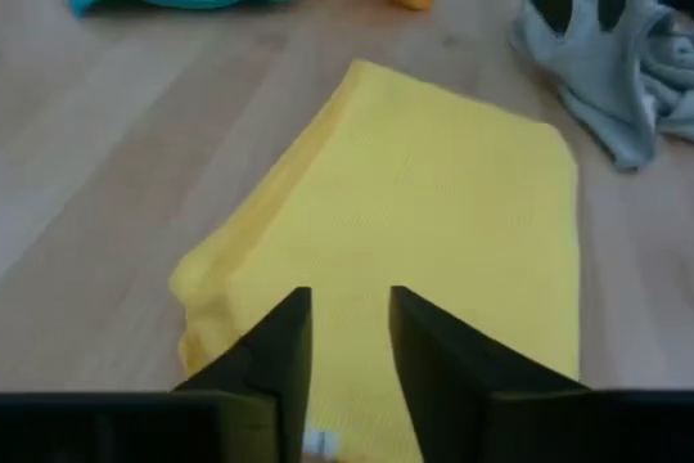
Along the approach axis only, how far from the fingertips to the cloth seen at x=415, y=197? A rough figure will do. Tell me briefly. Something like 12 centimetres.
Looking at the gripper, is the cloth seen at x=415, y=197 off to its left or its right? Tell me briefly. It's right for the cloth seen at x=415, y=197.
